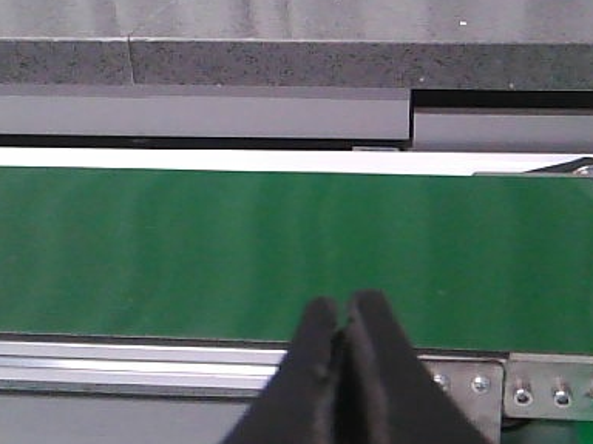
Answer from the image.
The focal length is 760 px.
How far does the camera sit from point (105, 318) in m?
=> approx. 0.324 m
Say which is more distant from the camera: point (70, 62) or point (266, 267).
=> point (70, 62)
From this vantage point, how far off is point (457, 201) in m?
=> approx. 0.396 m
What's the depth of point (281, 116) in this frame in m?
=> approx. 0.612 m
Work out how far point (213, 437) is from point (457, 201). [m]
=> approx. 0.166 m
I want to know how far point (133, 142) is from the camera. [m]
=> approx. 0.639 m
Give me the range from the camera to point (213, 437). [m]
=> approx. 0.363 m
